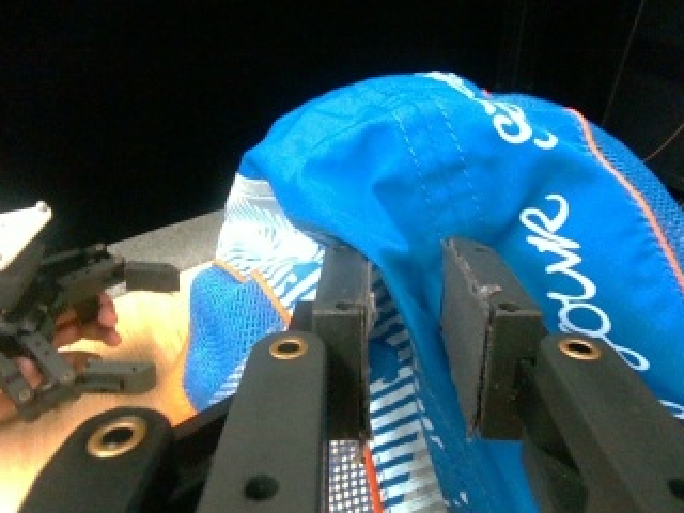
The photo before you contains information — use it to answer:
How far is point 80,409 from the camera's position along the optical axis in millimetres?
389

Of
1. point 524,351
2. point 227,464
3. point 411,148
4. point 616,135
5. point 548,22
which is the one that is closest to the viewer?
point 227,464

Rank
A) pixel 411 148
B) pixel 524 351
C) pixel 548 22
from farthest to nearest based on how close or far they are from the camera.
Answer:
pixel 548 22, pixel 411 148, pixel 524 351

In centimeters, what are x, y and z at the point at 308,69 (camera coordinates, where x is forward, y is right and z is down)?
(115.6, -8.1, -46.5)

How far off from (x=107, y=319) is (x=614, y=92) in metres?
1.525

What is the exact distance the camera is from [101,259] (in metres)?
0.367

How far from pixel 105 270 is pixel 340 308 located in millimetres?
335

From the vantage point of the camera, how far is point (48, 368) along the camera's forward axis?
0.927 feet

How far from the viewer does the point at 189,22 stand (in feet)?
3.177

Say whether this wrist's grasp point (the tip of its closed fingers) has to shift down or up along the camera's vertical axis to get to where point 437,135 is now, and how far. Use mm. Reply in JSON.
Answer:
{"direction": "up", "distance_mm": 35}

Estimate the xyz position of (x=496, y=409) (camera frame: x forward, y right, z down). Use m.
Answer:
(0.077, 0.026, 0.026)

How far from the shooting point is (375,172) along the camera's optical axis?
0.107 m

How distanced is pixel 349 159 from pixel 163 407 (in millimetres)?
342

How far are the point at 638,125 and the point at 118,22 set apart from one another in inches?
55.18

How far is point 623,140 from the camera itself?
1418mm

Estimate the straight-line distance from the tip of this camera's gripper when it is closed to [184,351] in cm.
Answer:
35.4

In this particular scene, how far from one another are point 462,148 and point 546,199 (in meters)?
0.026

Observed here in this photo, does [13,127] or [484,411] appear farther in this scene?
[13,127]

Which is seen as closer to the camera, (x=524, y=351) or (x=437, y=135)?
(x=524, y=351)

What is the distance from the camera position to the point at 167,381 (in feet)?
1.312

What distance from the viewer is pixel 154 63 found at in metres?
0.985

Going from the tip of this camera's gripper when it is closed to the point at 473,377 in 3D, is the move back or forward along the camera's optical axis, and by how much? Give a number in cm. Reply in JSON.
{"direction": "back", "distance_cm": 3.3}

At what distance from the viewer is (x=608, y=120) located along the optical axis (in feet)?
4.685

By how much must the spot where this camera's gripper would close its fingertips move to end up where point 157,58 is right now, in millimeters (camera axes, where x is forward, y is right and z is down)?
(870, -399, -420)

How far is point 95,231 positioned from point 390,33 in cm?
89.6

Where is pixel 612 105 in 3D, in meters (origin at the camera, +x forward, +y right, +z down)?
(1.397, 0.838, -0.467)

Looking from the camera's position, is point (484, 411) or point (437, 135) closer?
point (484, 411)
